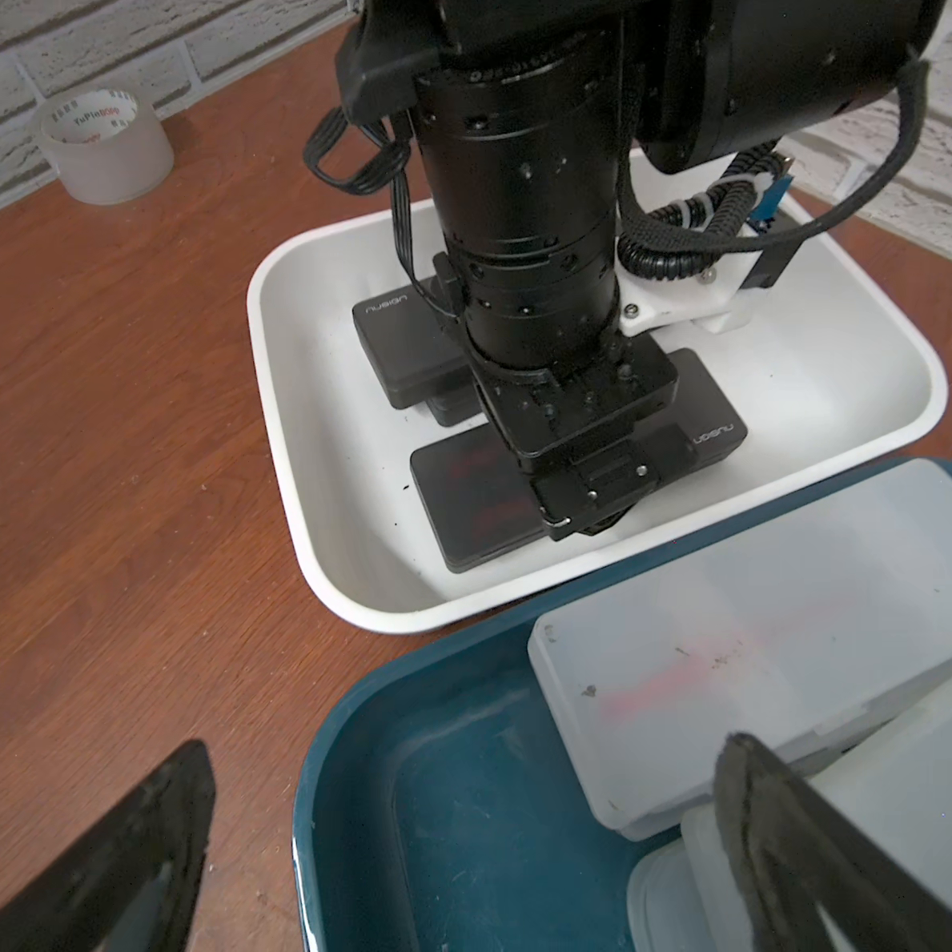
- 2 in wide hole, the tape roll pass or not
Return a boolean.
- False
